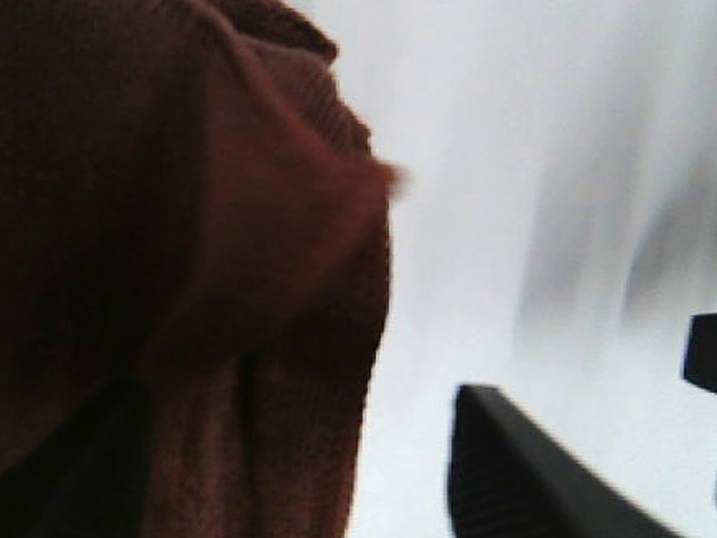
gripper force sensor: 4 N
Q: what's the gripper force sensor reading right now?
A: 4 N
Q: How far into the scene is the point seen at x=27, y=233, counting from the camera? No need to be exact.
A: Around 5 inches.
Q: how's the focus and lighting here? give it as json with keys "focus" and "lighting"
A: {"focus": "soft and blurry overall", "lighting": "bright pale background with the left side quite dark"}
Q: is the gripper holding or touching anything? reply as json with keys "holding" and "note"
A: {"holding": "unclear", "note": "dark blurry shapes at the edges are near some brown fabric, but no clear grip is visible"}
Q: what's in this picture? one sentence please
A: a close-up of dark reddish-brown fabric with folds on the left, against a pale whitish background, with some dark gripper-like shapes at the bottom and right edges.
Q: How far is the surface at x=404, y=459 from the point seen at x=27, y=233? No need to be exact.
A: 5 inches or so.
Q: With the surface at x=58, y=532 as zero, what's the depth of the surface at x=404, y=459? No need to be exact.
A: Around 6 inches, I think.
